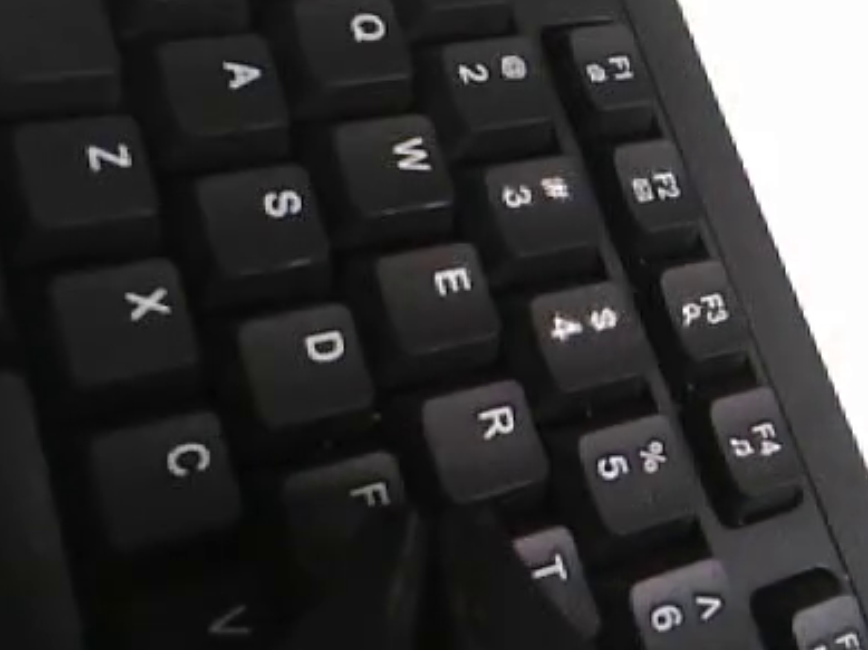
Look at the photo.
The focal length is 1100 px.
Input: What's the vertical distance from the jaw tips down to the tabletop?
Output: I'd estimate 3 cm.
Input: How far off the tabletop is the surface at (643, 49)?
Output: It's 2 cm up.
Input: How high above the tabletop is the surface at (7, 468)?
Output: Its height is 2 cm.
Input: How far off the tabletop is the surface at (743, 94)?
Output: It's 0 cm up.
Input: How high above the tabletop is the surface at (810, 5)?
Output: Its height is 0 cm.
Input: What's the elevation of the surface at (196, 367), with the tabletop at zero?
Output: It's 2 cm up.
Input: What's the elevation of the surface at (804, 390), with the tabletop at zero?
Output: It's 2 cm up.
